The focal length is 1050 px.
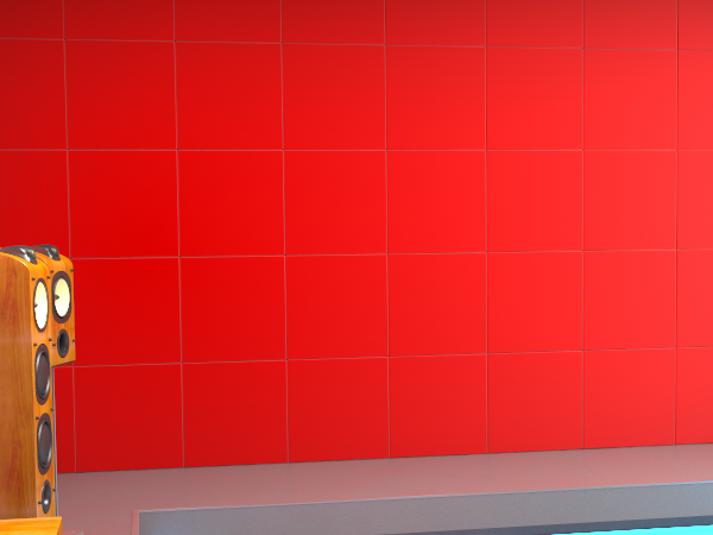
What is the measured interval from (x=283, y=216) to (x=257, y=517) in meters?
1.49

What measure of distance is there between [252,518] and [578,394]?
1934mm

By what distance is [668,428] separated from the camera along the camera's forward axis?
17.8ft

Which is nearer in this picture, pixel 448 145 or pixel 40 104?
pixel 40 104

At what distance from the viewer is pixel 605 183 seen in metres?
5.33

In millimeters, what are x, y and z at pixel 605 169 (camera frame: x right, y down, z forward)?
(1239, -487, 5332)

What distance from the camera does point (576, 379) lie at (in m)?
5.32

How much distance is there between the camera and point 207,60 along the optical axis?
4.93 metres

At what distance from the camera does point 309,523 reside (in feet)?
14.0

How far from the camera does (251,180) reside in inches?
196

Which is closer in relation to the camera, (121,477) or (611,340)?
(121,477)

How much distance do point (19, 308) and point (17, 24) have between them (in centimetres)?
222

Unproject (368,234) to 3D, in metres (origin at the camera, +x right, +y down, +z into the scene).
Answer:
(0.06, -0.16, 5.10)

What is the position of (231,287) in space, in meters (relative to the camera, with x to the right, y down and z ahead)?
(-0.59, 0.09, 4.97)

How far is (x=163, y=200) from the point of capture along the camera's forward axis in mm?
4904

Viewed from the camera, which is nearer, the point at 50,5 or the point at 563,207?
the point at 50,5

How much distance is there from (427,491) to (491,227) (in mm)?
1434

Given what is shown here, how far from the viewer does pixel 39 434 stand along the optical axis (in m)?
3.05

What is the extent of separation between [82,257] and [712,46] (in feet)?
10.8

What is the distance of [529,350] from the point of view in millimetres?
5270

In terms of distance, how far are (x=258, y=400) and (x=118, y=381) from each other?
67 centimetres
